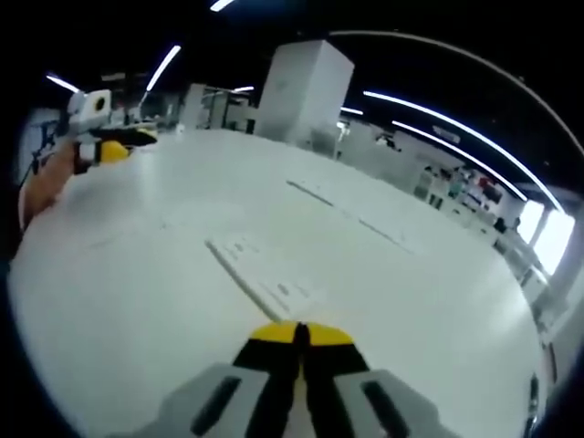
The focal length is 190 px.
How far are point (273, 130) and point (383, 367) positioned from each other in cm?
280.8

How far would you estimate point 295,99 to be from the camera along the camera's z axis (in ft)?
6.83

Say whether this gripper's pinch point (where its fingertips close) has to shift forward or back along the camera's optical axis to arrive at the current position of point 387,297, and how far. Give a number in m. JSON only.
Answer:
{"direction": "forward", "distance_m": 0.032}

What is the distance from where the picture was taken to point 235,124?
4.33 m

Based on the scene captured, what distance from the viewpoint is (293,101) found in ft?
6.91

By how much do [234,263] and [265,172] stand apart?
30.0 cm

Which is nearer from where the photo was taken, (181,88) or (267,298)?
(267,298)

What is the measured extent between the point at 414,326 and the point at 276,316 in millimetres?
121

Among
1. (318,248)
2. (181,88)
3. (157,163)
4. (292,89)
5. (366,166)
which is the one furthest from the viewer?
(181,88)

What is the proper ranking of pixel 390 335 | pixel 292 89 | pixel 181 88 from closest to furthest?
pixel 390 335, pixel 292 89, pixel 181 88

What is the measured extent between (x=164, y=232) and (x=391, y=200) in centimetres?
50.9

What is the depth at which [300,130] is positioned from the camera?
2237 millimetres

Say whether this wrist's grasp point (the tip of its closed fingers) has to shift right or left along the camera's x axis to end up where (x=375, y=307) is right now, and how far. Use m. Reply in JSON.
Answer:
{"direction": "right", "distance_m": 0.055}

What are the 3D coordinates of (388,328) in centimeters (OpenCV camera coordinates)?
(7.3, 7.8, 12.9)

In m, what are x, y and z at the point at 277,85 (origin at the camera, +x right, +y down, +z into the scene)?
(-0.297, -2.135, 2.163)

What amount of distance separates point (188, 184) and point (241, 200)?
0.362 ft

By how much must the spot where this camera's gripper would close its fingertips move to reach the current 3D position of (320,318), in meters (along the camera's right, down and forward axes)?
(0.005, 0.007, 0.003)

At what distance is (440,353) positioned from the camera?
0.11 meters

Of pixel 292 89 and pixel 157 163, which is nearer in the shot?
pixel 157 163

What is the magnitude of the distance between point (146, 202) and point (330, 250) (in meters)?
0.26

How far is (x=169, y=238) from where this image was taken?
0.16m

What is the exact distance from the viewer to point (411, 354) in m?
0.11

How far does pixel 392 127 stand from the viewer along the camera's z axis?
3979mm

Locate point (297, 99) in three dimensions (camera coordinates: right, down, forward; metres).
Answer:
(-0.018, -1.736, 2.072)

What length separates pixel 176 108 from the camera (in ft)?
11.70

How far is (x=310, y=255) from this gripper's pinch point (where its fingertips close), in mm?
74

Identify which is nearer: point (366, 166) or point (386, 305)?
point (386, 305)
